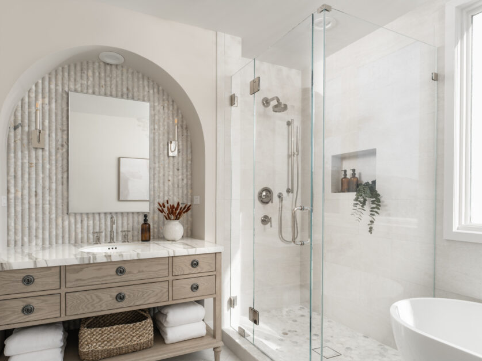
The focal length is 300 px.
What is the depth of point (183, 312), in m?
2.195
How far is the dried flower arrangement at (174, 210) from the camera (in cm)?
252.9
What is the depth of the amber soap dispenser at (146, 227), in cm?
246.7
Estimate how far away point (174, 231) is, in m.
2.449
